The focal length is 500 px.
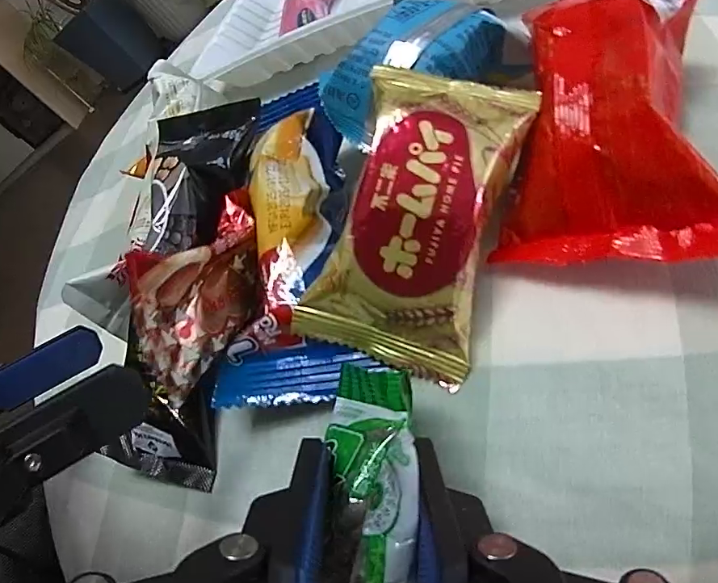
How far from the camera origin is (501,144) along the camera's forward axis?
0.431ft

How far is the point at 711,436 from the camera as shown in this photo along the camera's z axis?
9.6 cm

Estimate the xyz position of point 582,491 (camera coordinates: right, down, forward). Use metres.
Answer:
(0.055, 0.048, 0.106)

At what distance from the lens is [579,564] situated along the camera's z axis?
0.316 ft

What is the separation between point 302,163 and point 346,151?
2.6 cm

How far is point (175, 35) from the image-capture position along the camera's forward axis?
2115mm

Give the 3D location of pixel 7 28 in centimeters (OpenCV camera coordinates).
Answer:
(-210.6, -163.8, 211.3)

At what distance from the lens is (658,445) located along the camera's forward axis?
10.2cm

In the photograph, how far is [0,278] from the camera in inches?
86.89

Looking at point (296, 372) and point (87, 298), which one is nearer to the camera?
point (296, 372)

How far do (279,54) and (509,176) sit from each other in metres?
0.196

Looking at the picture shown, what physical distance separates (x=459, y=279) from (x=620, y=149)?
0.057m

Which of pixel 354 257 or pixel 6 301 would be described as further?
pixel 6 301

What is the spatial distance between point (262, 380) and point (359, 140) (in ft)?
0.292

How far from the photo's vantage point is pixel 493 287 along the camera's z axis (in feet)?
0.482

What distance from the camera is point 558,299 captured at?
5.33 inches

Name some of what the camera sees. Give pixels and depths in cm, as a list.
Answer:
- green nut packet (374,494): 9.7 cm

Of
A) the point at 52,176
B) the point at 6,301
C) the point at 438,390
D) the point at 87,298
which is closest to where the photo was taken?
the point at 438,390
